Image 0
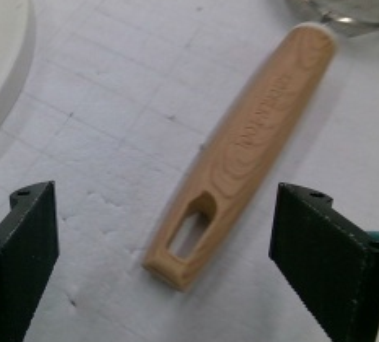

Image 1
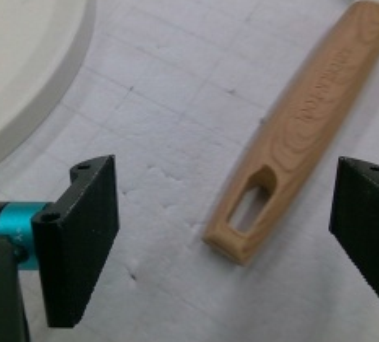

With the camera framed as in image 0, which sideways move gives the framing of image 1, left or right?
left
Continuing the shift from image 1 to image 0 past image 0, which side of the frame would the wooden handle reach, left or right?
left
